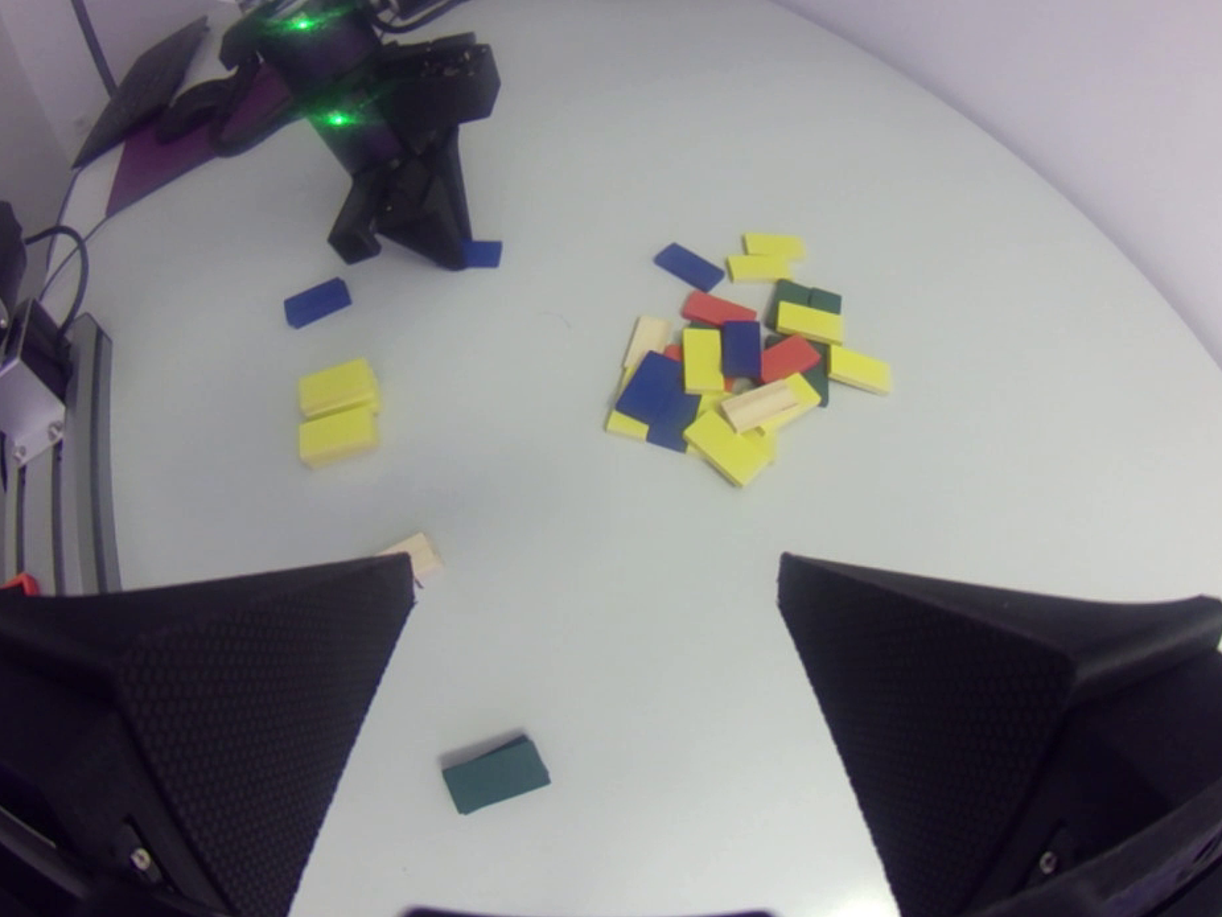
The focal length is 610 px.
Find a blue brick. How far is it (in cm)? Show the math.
Position in the image: (699, 274)
Endpoints: (661, 252), (718, 283)
Size in the image = sqrt((718 - 661)**2 + (283 - 252)**2) = 65 px
True size ~ 4.3 cm
Distance from the camera = focal length * true size / size in the image = 610 * 4.3 / 65 = 40.4 cm
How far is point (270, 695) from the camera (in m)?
0.062
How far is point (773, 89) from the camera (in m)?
0.539
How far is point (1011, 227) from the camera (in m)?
0.434
